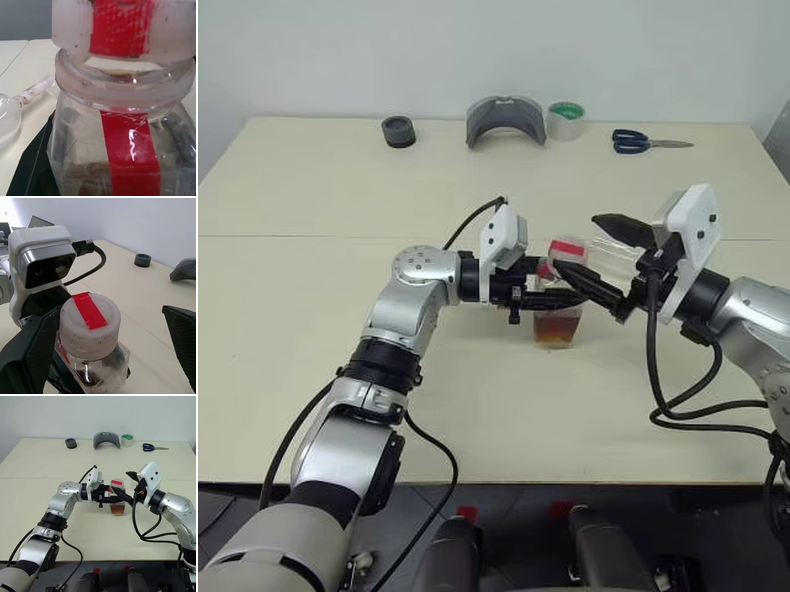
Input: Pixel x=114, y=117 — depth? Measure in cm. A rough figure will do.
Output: 6
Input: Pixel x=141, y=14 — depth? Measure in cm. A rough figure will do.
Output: 6
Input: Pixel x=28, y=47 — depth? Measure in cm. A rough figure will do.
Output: 52
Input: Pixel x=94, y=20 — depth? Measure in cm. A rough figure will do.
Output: 6
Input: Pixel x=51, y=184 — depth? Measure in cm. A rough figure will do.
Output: 6
